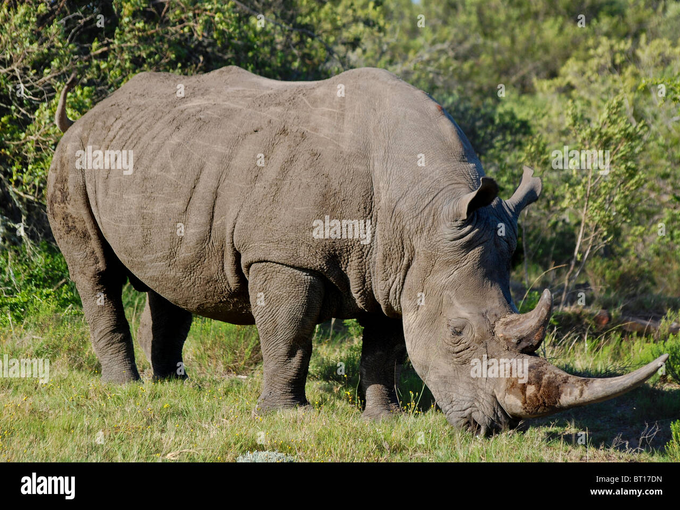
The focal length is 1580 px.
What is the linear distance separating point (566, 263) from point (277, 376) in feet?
40.5

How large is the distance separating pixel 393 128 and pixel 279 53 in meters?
9.96

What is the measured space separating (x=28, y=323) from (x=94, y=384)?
2.34 m

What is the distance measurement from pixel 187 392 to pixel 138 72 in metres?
6.40

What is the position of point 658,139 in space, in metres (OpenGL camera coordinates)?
(4.45, 1.62, -22.12)

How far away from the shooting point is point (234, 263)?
1107cm

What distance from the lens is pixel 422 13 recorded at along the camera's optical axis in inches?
1978

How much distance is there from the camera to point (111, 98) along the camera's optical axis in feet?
44.6

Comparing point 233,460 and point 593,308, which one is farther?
point 593,308

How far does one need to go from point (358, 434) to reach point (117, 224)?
9.67 feet

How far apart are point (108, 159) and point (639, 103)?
15.2 m

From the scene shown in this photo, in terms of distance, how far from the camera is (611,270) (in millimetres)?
21340

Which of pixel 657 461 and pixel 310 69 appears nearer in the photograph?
pixel 657 461

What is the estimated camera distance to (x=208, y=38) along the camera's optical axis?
18.9m

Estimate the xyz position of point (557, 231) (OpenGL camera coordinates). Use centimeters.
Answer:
(315, 34, -2300)

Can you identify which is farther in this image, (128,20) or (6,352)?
(128,20)

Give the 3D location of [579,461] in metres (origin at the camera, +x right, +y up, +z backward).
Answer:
(1.57, -1.35, -10.39)

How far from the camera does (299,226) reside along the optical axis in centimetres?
1024

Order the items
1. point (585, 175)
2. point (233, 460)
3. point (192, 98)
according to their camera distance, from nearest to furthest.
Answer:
point (233, 460) < point (192, 98) < point (585, 175)

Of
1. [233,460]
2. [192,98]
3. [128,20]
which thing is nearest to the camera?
[233,460]

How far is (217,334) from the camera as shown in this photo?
15.1 metres

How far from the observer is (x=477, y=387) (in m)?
9.57

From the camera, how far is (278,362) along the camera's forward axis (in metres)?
11.0
